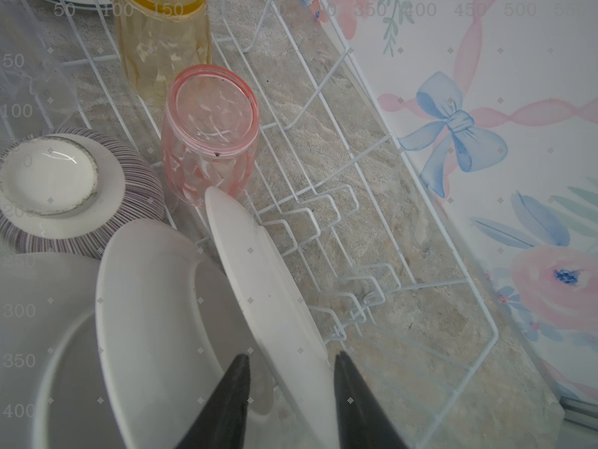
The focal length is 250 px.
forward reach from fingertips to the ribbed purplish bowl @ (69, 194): 95 mm.
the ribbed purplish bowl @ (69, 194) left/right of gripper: Left.
